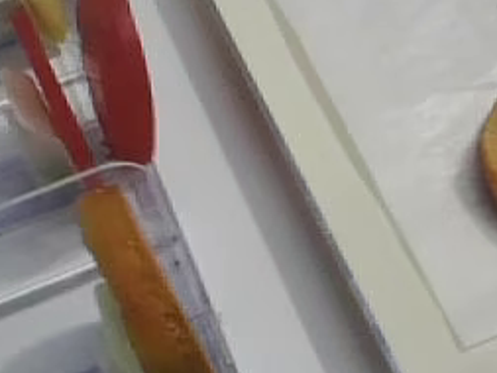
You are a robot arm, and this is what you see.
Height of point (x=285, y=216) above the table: 0 cm.
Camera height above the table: 36 cm.
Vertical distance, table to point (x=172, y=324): 9 cm.
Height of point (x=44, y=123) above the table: 5 cm.
